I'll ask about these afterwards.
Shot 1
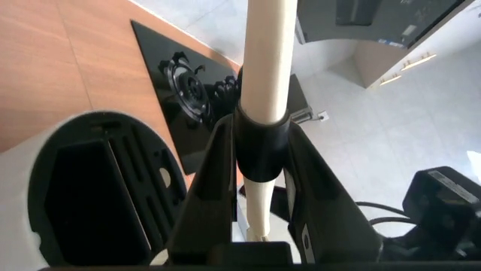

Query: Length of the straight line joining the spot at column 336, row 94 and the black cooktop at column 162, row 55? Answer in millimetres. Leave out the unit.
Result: 1635
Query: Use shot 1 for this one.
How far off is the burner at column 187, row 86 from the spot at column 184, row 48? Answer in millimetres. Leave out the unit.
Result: 166
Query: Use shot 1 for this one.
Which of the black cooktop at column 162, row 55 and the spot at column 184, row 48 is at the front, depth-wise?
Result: black cooktop at column 162, row 55
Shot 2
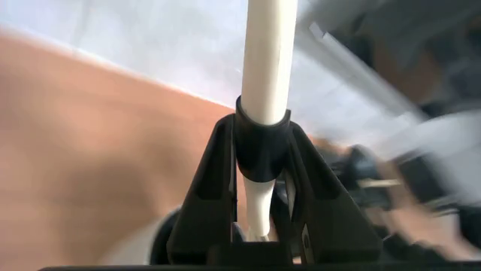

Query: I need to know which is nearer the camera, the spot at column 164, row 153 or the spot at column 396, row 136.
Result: spot at column 164, row 153
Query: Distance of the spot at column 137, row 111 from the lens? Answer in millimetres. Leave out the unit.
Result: 561
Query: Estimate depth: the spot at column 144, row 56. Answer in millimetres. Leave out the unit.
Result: 597
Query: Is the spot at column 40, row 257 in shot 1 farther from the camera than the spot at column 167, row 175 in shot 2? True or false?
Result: False.
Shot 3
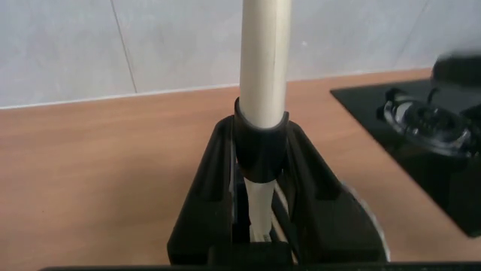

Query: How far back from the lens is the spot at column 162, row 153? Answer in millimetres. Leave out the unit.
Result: 450
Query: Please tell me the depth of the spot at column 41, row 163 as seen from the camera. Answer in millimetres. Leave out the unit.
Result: 407
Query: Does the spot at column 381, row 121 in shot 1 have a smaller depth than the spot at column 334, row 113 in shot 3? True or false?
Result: False.
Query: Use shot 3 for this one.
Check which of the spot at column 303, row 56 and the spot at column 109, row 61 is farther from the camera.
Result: spot at column 303, row 56
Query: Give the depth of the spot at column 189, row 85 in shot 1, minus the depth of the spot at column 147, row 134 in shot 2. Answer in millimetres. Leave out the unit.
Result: 177
